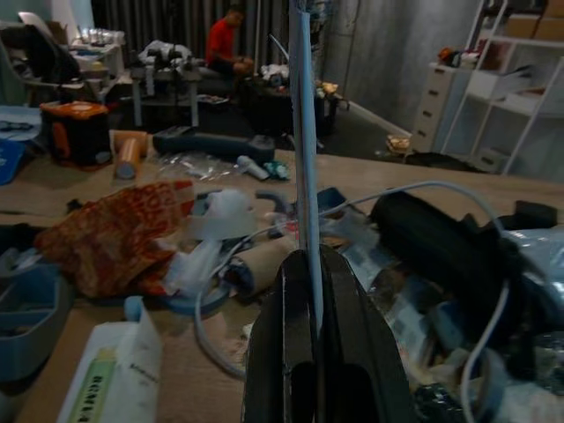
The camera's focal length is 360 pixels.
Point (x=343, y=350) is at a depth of 6.6 centimetres.
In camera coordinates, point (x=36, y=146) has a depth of 54.6 centimetres.
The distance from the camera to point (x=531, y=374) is 24.6 centimetres.
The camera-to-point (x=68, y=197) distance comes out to 45.9 centimetres.
